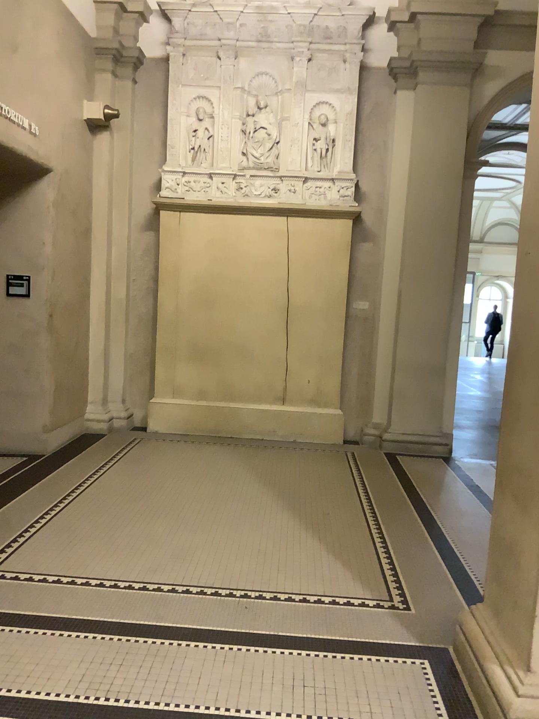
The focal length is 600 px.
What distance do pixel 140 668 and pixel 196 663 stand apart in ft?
0.79

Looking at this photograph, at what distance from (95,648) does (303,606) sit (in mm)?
1066

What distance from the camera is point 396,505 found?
185 inches

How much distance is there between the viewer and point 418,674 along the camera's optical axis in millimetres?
2615

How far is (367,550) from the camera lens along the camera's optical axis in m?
3.89

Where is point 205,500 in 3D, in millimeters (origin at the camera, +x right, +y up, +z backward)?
(-492, -1150, -4641)

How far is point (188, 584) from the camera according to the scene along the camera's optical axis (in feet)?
10.9

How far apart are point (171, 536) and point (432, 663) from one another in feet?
6.10

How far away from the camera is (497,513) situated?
263 centimetres

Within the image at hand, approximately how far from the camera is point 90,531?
3.93 meters

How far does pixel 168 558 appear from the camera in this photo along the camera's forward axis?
142 inches

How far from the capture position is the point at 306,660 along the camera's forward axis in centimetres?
268

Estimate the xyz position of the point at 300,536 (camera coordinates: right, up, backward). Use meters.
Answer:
(0.22, -1.25, -4.05)

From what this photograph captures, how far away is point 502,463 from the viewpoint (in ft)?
8.57

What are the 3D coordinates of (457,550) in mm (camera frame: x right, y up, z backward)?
(1267, -1331, -4008)
